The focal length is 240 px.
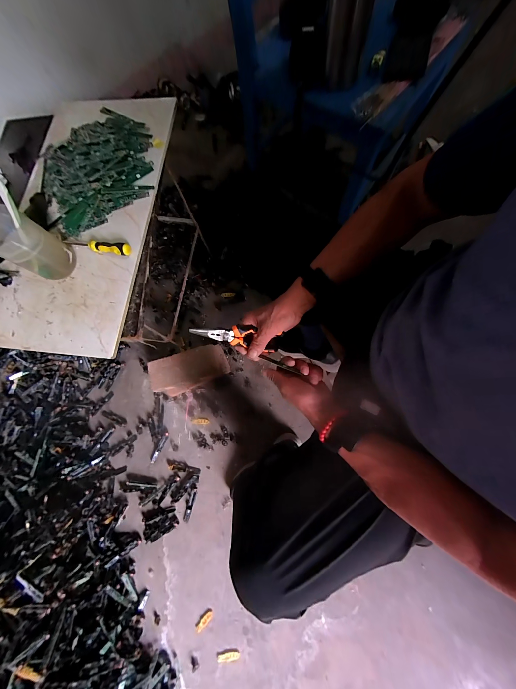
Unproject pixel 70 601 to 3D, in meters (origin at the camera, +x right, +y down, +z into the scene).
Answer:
(-0.468, 0.640, 0.591)

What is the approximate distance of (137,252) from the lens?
1.465ft

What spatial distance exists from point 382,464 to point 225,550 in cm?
63.3

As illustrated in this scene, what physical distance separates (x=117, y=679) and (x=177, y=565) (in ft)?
0.74

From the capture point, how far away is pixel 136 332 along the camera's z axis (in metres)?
0.42

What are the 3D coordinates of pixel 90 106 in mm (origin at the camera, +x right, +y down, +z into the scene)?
(-372, -528, 526)

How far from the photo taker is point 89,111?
52.7 cm

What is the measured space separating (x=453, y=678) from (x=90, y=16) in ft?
6.89

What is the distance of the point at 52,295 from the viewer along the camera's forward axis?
1.425 feet

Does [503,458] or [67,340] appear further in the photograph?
[67,340]

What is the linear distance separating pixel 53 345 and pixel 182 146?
938 millimetres

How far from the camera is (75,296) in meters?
0.43

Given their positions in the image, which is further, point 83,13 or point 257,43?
point 83,13

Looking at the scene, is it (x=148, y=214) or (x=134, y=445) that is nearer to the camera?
(x=148, y=214)

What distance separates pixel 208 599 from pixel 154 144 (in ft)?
3.72

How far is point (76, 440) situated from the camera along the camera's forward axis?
2.453ft

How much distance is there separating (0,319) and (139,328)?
0.26 m

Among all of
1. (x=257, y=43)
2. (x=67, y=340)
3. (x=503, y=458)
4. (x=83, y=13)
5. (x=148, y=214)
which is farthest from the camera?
(x=83, y=13)

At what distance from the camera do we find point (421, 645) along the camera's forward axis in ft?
1.93

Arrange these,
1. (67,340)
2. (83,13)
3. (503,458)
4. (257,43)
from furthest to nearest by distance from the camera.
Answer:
(83,13) → (257,43) → (67,340) → (503,458)

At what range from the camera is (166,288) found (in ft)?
2.97

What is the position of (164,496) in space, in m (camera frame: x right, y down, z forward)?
(-0.288, 0.467, 0.727)

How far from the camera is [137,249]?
44.8cm
